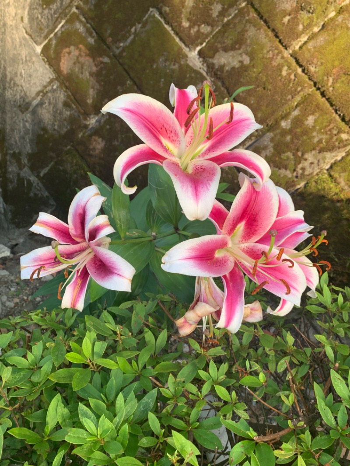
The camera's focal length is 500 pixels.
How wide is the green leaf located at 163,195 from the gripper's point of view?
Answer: I'd say 1.3 in.
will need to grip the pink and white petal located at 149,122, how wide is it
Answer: About 1.6 in across.
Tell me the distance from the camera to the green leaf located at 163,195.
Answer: I'd say 25.1 in.
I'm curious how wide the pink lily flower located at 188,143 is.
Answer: Maybe 7.3 in.
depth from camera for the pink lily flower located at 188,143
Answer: Roughly 21.6 in from the viewpoint.
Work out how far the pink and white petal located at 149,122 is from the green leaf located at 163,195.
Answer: Close to 5.5 in.
